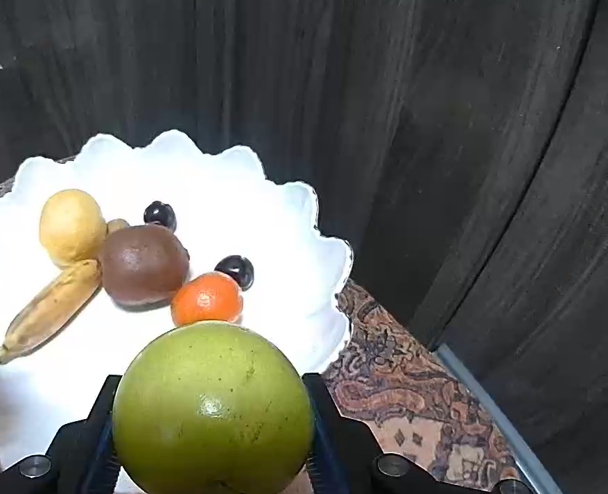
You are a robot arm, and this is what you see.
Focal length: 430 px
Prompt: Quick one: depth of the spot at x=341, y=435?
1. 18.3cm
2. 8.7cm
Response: 2. 8.7cm

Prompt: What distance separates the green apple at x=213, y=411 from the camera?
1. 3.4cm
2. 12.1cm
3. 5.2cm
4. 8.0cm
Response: 4. 8.0cm

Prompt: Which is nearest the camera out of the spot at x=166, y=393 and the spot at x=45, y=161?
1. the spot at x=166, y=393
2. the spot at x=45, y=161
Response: 1. the spot at x=166, y=393

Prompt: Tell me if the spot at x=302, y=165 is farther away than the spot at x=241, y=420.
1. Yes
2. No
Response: 1. Yes

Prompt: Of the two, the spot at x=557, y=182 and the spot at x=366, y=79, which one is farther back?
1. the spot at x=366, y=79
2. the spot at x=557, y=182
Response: 1. the spot at x=366, y=79

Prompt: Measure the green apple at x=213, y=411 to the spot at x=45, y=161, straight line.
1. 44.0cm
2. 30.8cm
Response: 2. 30.8cm

